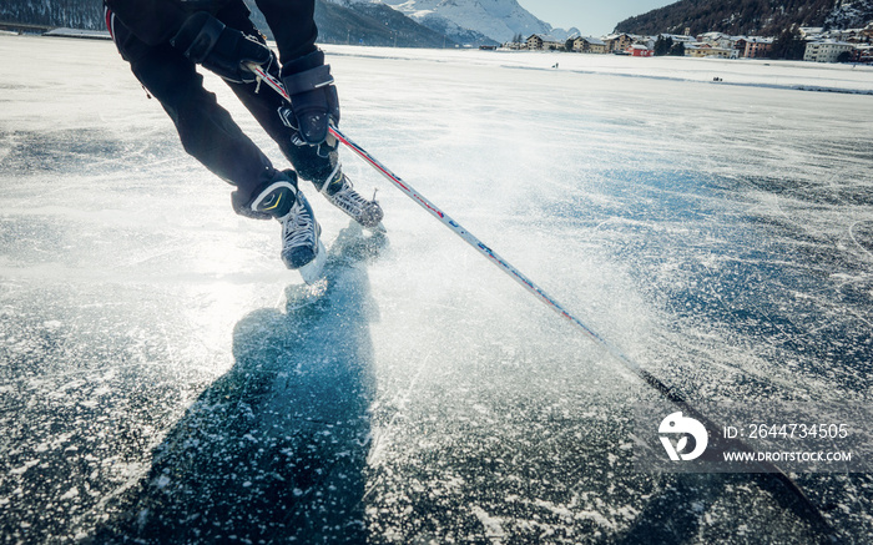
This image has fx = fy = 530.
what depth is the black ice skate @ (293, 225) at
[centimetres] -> About 123.8cm.
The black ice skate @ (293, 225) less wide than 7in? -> yes
